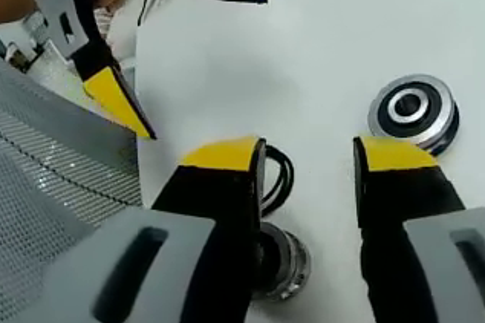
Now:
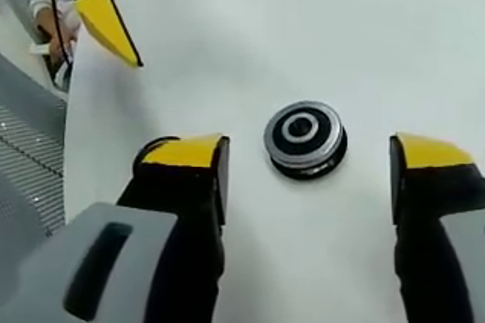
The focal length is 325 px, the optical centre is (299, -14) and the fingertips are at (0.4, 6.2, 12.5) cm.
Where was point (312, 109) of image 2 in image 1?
[419, 83]
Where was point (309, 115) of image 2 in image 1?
[417, 90]
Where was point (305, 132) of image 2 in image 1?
[413, 110]
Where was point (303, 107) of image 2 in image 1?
[408, 83]
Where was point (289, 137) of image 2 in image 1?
[397, 117]
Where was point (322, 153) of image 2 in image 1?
[434, 133]
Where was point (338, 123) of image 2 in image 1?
[449, 97]
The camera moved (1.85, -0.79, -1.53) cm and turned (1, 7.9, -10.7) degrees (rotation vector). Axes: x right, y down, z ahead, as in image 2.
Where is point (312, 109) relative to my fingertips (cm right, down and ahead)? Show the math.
Same point in image 1: (419, 83)
Lens distortion: too large to triangulate
Depth ~ 16.7 cm
Right of the camera ~ 0.7 cm
Down from the camera ~ 6.6 cm
From the fingertips = (right, down, depth) - fingertips = (0.7, 6.6, 16.7) - (0.4, 6.2, 12.5) = (0.3, 0.4, 4.2) cm
Between the fingers? no
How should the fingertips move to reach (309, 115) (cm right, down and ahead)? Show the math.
Same point in image 1: (417, 90)
Lens distortion: too large to triangulate
Depth ~ 16.2 cm
Right of the camera ~ 0.5 cm
Down from the camera ~ 6.8 cm
From the fingertips = (right, down, depth) - fingertips = (0.5, 6.8, 16.2) - (0.4, 6.2, 12.5) = (0.1, 0.6, 3.7) cm
Between the fingers? no
